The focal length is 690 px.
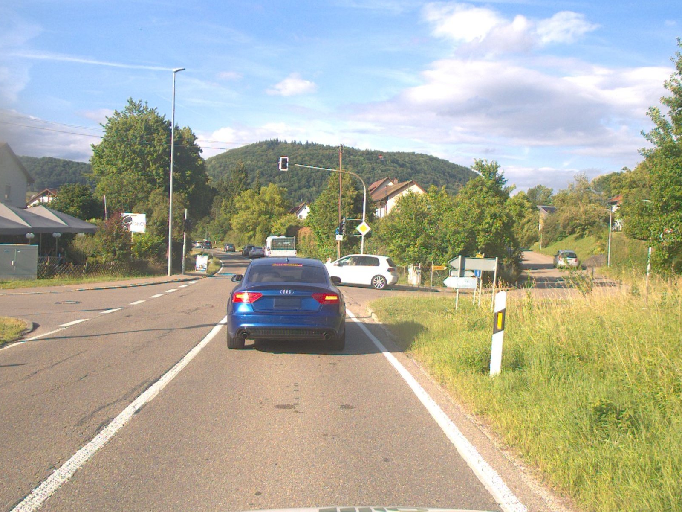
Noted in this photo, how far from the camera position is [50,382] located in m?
7.93

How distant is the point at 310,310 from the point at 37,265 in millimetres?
24678

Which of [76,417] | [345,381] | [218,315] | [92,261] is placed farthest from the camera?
[92,261]

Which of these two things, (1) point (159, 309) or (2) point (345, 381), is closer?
(2) point (345, 381)

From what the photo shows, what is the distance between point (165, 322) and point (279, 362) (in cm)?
599

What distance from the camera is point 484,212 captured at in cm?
3764

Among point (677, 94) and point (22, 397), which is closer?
point (22, 397)

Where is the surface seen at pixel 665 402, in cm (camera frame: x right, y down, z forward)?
(316, 136, 673)

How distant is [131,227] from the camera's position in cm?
4006

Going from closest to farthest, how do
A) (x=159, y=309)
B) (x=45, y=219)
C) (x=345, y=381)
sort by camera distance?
(x=345, y=381)
(x=159, y=309)
(x=45, y=219)

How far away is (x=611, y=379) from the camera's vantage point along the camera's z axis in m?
7.88

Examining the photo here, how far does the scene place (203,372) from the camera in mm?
8628

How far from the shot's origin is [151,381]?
7.88 meters

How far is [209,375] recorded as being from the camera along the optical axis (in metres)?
8.48

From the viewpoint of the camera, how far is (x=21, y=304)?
68.5 ft

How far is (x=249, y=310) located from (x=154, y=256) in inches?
1527

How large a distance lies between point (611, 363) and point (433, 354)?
2394 mm

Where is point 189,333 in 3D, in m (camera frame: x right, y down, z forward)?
(-2.78, 1.36, 12.62)

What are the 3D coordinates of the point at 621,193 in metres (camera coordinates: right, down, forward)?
(29.92, -6.28, 73.49)

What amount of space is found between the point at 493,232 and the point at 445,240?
9.35 feet

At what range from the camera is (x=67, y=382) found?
26.2ft

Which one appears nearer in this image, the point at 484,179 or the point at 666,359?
the point at 666,359

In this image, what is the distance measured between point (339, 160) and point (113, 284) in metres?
32.7
